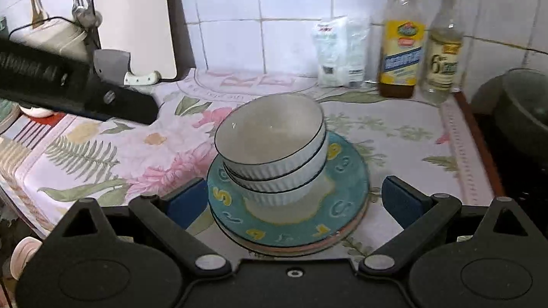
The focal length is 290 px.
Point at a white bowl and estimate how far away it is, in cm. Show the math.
Location: (272, 134)
Edge pixels: (223, 160), (322, 111)
Apparent span = sqrt((322 - 223)^2 + (160 - 111)^2) = 110 px
Physical span: about 11.1 cm
Distance from the camera = focal length * physical span / apparent span = 290 * 11.1 / 110 = 29.3 cm
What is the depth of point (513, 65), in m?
0.501
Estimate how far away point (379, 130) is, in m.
0.477
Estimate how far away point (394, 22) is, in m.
0.468
